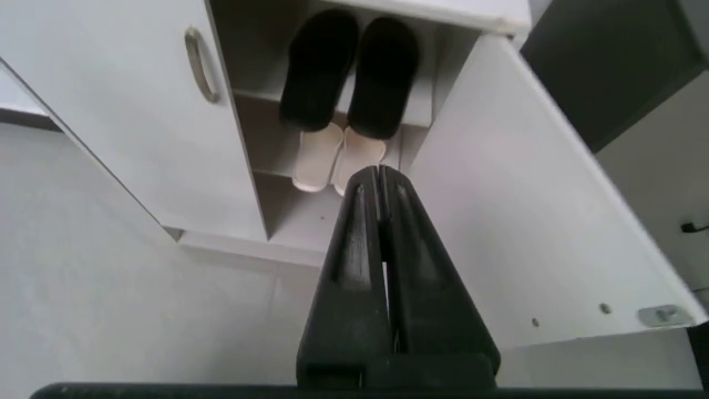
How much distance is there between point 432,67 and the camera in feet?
1.840

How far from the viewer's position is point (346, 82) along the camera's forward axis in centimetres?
55.5

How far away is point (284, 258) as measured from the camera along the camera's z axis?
90.4 cm

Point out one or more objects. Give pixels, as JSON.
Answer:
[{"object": "open door", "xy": [532, 222]}]

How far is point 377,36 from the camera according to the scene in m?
0.537

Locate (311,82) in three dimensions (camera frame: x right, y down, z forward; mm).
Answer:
(-58, -165, 515)

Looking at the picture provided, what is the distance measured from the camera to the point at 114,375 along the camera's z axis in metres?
0.786

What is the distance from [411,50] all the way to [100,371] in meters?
0.917

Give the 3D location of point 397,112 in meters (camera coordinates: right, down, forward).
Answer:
(0.064, -0.124, 0.521)

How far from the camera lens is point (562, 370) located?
0.931 metres

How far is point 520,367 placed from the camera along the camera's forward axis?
936mm

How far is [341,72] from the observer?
52.8cm
